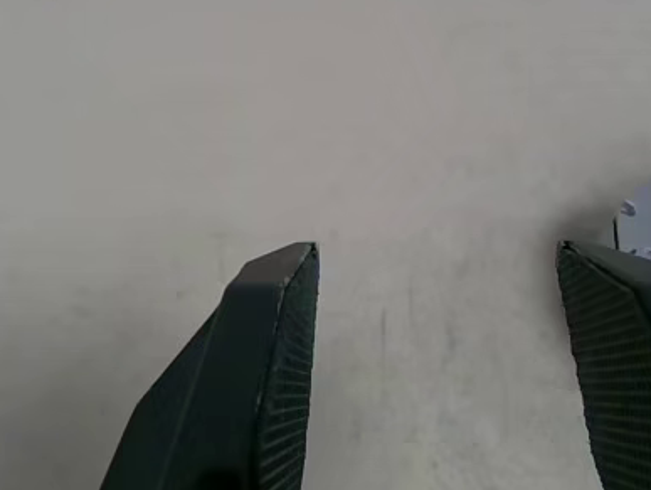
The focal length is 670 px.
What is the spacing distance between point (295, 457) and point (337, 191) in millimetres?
141

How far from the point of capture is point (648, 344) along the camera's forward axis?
7.0 centimetres

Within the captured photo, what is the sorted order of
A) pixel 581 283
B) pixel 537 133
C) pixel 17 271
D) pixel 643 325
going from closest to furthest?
pixel 643 325
pixel 581 283
pixel 17 271
pixel 537 133

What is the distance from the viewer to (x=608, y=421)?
8.2 centimetres

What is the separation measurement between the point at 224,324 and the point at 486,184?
16.8 centimetres

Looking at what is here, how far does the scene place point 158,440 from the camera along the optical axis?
6.6 cm

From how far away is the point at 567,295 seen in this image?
0.101 meters

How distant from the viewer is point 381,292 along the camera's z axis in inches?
7.64

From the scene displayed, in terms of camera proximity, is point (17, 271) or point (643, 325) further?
point (17, 271)

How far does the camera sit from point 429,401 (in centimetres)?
17.5

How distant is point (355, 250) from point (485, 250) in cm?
4.2

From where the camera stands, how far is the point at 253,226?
0.656ft

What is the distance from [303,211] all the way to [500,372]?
0.075 metres

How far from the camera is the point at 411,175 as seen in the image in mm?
223

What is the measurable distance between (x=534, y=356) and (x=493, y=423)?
0.083ft

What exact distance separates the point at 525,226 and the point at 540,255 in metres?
0.012

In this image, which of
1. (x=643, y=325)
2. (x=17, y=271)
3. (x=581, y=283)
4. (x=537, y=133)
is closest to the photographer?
(x=643, y=325)

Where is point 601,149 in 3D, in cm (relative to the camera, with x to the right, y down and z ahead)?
(10.5, -3.6, 24.4)

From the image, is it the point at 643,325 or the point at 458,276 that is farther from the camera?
the point at 458,276

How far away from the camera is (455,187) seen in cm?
22.3

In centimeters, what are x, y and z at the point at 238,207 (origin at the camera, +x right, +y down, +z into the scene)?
(-2.6, -1.2, 20.3)

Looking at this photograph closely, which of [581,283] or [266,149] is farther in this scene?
[266,149]

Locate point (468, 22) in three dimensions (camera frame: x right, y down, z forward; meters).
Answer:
(0.062, -0.097, 0.281)
